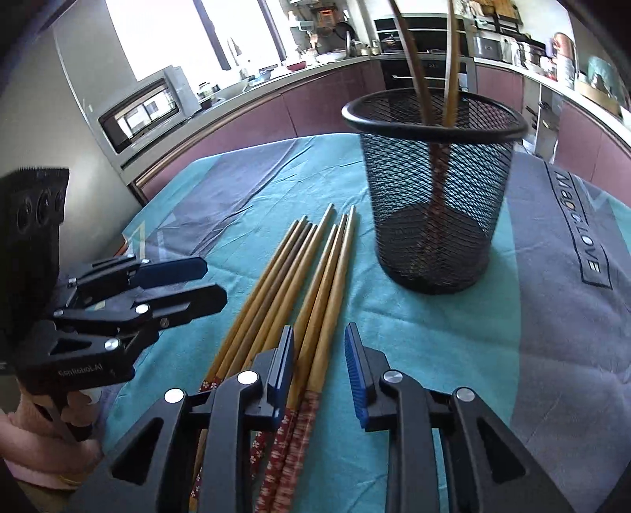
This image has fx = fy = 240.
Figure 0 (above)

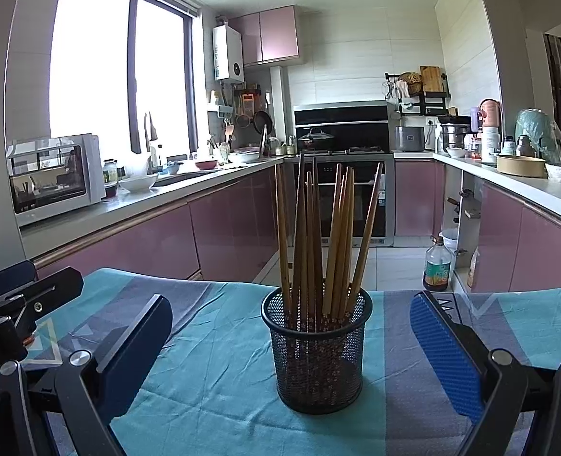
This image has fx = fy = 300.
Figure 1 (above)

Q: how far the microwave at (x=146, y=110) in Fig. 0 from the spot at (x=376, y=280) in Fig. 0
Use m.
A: 0.906 m
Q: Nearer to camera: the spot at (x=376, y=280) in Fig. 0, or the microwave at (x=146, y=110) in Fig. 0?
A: The spot at (x=376, y=280) in Fig. 0
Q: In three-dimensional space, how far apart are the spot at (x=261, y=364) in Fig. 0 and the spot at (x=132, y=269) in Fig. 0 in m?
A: 0.125 m
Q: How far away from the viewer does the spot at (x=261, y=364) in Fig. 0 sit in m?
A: 0.089 m
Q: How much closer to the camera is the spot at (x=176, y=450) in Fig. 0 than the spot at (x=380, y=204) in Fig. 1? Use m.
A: 2.221 m
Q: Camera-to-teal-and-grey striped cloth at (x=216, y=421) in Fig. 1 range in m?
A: 0.215 m
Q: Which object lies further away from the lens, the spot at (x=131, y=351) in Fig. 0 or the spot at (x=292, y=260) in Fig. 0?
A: The spot at (x=292, y=260) in Fig. 0
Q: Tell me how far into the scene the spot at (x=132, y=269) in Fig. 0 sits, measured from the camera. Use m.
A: 0.138 m
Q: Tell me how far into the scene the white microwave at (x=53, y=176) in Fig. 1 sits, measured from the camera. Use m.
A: 0.705 m
